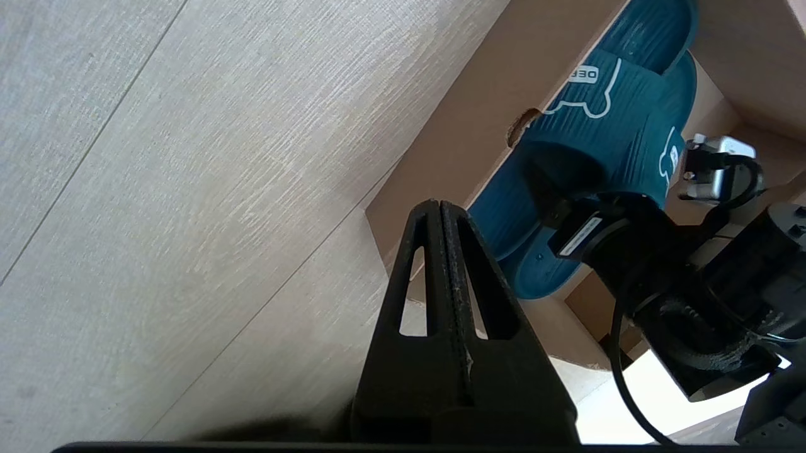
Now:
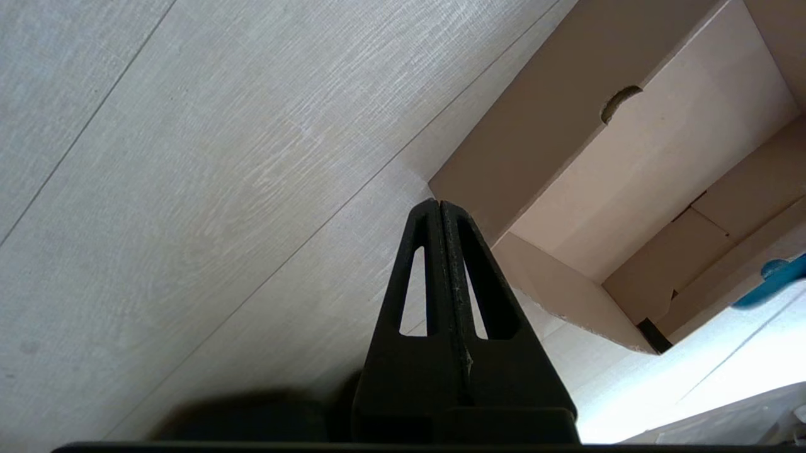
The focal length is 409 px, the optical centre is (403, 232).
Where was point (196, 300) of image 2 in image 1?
[190, 335]
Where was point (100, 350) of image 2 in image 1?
[97, 390]
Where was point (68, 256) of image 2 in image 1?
[62, 300]
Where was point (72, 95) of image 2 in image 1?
[58, 147]
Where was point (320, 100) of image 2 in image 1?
[299, 136]
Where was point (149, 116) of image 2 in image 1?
[134, 161]
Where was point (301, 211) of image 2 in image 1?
[288, 242]
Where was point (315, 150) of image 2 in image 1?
[298, 183]
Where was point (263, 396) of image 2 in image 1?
[264, 426]
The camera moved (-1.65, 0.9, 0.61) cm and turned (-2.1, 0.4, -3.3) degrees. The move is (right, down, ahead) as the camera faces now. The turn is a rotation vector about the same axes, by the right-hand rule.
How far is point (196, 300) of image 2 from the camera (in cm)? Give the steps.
In image 1: (190, 335)
Lens distortion: small
Corrected for the turn = (190, 335) rotated by (2.1, -0.4, 3.3) degrees = (183, 307)
Disparity in x = 183 − 196 = -13 px
Pixels from centre = 183 − 403 = -220 px
Depth = (focal length × move right − pixels from centre × move ahead) ÷ disparity = (409 × (-1.65) − (-220) × 0.61) ÷ (-13) = (-674.85 − (-134.2)) ÷ (-13) = -540.65 ÷ (-13) = 41.6 cm
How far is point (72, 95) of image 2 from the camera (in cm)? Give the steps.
In image 1: (58, 147)
Lens distortion: small
Corrected for the turn = (58, 147) rotated by (2.1, -0.4, 3.3) degrees = (56, 110)
Disparity in x = 56 − 72 = -16 px
Pixels from centre = 56 − 403 = -347 px
Depth = (focal length × move right − pixels from centre × move ahead) ÷ disparity = (409 × (-1.65) − (-347) × 0.61) ÷ (-16) = (-674.85 − (-211.67)) ÷ (-16) = -463.18 ÷ (-16) = 28.9 cm
